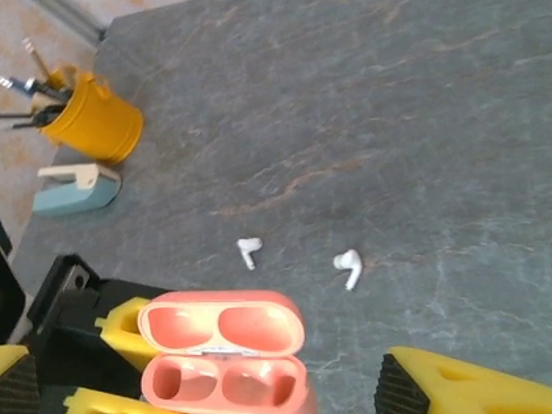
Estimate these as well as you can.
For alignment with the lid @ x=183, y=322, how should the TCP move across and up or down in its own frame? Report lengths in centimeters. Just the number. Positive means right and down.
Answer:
(-0.8, 5.6)
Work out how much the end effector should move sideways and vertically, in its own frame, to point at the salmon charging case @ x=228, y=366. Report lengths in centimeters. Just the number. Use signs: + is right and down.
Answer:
(0.8, 6.4)
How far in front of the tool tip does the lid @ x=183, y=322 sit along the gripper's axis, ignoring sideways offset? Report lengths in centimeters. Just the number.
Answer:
7.5
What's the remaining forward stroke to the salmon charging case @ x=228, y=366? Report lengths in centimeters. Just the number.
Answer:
6.2
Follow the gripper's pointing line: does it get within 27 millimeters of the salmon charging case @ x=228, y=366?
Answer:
No
